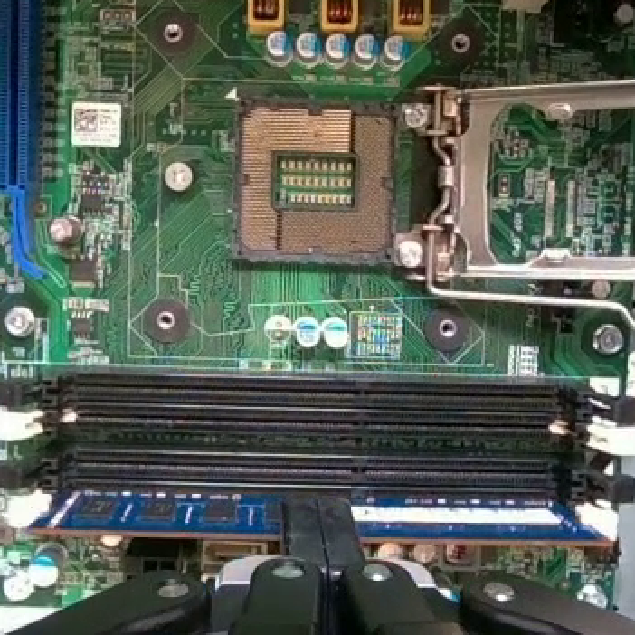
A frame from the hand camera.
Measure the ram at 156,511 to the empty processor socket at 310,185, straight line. 9.1 cm
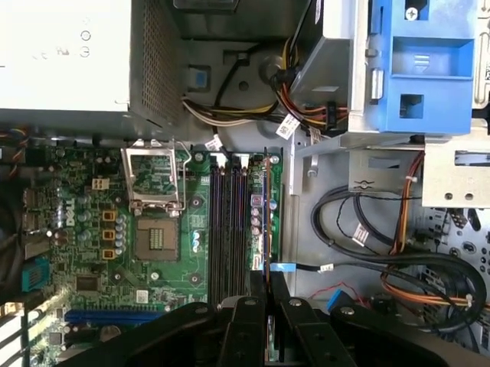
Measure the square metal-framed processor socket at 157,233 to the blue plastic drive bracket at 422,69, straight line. 24.6 cm
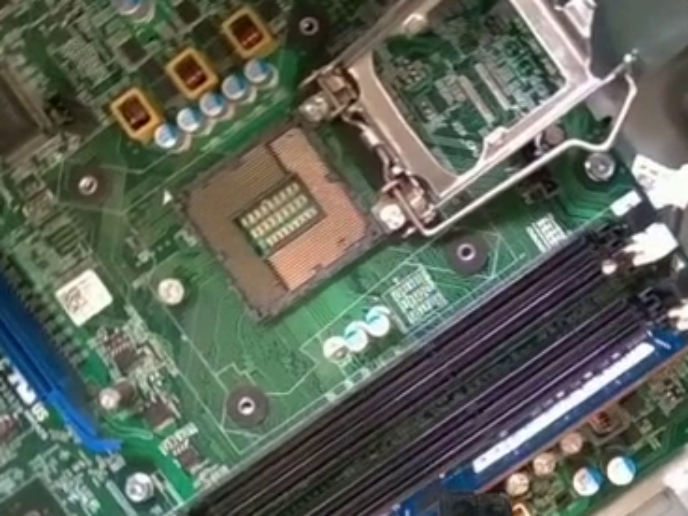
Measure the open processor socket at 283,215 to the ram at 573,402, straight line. 9.2 cm
